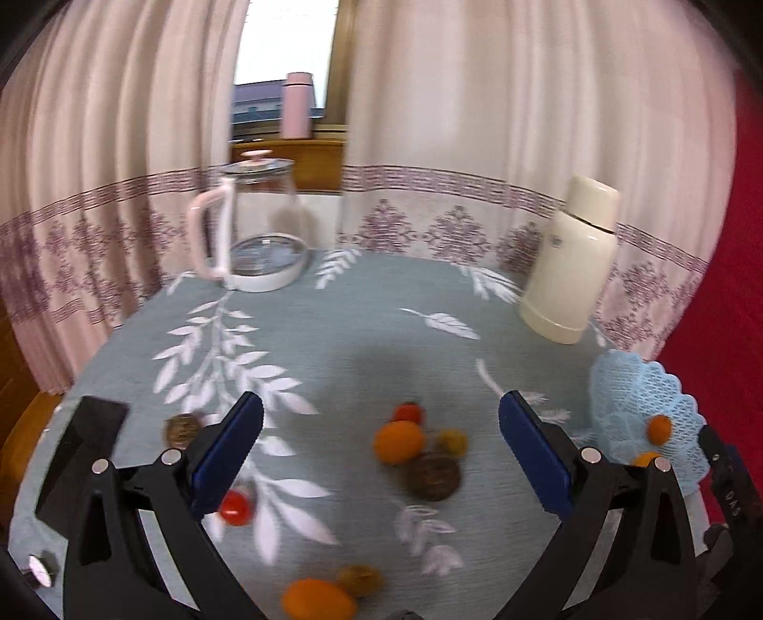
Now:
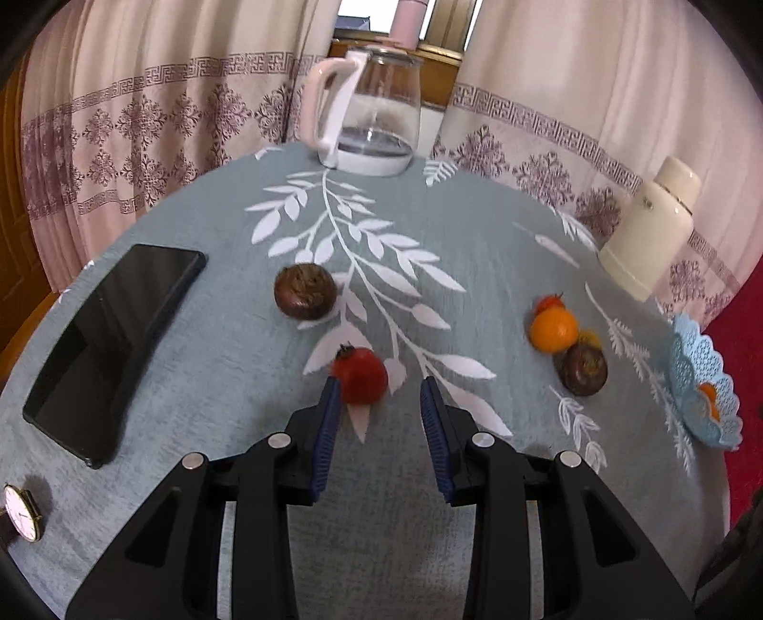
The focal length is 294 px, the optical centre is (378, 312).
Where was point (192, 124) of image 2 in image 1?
[130, 245]
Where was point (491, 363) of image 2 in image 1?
[331, 482]
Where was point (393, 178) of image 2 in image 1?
[287, 288]
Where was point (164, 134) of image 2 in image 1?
[110, 253]
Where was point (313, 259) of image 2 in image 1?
[195, 403]
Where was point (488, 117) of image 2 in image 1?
[384, 190]
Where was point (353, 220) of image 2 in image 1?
[234, 355]
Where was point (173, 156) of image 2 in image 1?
[122, 272]
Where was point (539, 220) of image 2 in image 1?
[441, 292]
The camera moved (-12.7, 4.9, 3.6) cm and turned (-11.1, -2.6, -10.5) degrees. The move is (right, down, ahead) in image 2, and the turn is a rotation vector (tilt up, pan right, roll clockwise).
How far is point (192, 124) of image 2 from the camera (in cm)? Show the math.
Match in image 1: (130, 245)
Lens distortion: too large to triangulate
Estimated depth ≈ 45.7 cm
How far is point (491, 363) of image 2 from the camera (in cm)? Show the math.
Match in image 1: (331, 482)
Lens distortion: too large to triangulate
Estimated depth ≈ 18.7 cm
